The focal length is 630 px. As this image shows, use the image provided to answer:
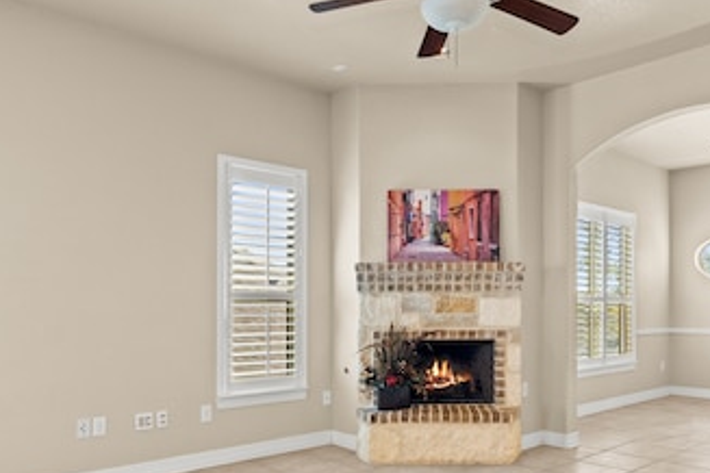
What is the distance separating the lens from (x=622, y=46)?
186 inches

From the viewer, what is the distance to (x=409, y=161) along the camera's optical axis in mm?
5570

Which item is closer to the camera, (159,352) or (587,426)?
(159,352)

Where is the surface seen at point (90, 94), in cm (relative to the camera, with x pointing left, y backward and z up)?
(177, -463, 93)

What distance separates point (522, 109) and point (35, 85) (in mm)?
3670

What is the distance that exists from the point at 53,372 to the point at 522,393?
11.7 ft

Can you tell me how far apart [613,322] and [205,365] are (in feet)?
17.2

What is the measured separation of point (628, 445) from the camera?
17.4 feet

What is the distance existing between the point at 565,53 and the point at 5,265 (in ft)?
13.5

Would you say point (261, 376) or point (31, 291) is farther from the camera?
point (261, 376)

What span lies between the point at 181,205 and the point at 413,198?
187 centimetres

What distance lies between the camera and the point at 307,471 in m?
4.64

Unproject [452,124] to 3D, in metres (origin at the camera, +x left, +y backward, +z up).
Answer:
(-0.86, -5.58, 0.94)

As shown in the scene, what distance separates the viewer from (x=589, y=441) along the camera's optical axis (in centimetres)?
551

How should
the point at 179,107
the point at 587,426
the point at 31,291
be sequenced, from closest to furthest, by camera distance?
the point at 31,291 < the point at 179,107 < the point at 587,426

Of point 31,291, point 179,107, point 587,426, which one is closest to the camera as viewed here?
point 31,291

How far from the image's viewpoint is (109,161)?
15.3 ft

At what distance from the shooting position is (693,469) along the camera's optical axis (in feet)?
14.6

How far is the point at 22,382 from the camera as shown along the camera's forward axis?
4.13 meters

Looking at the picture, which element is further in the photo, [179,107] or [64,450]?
[179,107]

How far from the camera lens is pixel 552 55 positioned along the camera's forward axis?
193 inches

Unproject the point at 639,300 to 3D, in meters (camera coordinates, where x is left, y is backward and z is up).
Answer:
(-3.78, -8.07, -0.86)

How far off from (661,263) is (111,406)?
7.23m
